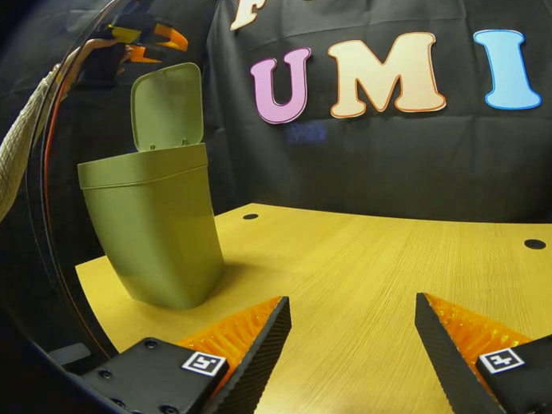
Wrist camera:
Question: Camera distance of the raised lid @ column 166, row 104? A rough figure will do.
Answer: 46 centimetres

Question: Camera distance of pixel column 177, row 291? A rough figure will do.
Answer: 38 centimetres

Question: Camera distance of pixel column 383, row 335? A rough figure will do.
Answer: 28 centimetres

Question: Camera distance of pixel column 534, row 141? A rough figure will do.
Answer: 39 centimetres

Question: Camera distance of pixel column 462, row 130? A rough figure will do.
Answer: 51 centimetres

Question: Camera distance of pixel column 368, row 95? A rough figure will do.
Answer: 66 centimetres

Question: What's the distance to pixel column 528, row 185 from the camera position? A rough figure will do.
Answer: 43 centimetres

